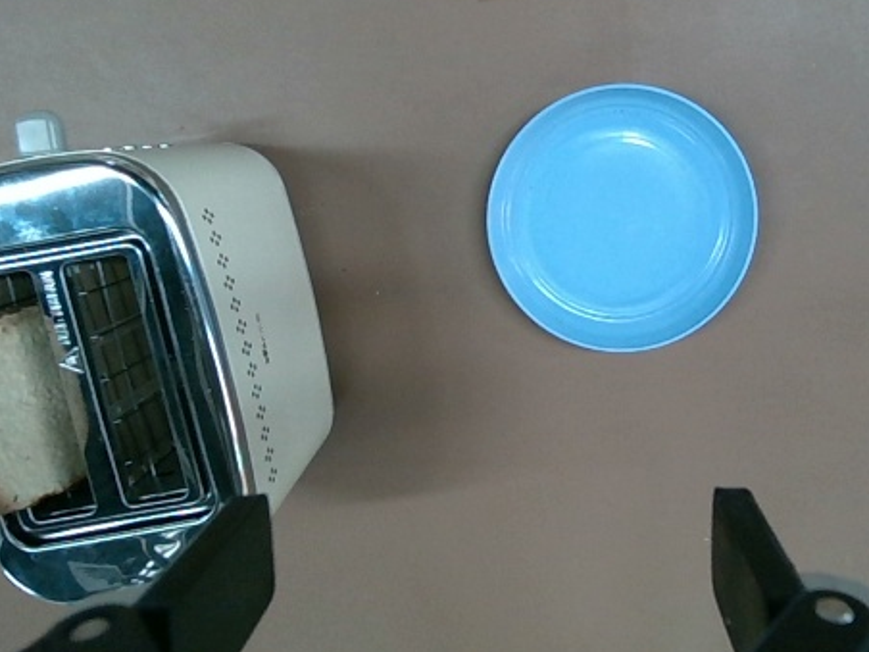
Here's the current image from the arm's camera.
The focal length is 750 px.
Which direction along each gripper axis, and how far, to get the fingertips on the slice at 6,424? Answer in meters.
Left: 0.266 m, then down: 0.058 m, then forward: 0.209 m.
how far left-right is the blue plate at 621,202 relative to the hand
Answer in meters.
Right: 0.068 m.
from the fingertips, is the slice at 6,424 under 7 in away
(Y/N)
N.
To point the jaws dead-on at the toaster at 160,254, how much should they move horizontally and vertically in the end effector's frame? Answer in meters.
Left: 0.191 m, then up: 0.027 m.
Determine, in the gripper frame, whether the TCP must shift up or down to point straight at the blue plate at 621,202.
Up.
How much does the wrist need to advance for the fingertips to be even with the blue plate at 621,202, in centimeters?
40.1 cm.
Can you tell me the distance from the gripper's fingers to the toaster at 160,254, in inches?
11.7 in.
